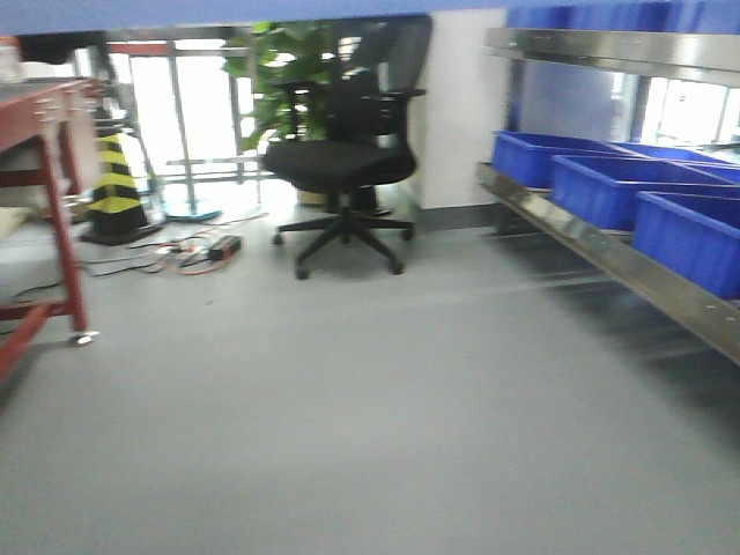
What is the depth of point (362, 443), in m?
1.407
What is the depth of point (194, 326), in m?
1.980
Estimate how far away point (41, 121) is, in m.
1.502
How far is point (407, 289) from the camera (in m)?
2.187
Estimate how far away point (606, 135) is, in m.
2.683
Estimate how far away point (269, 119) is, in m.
2.816
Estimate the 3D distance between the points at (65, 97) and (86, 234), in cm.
40.7
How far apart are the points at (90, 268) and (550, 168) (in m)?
1.615
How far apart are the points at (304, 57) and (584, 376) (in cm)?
201.5
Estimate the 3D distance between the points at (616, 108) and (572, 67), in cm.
29.0
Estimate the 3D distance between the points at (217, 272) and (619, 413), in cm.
158.2
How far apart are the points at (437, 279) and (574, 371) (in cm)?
73.8
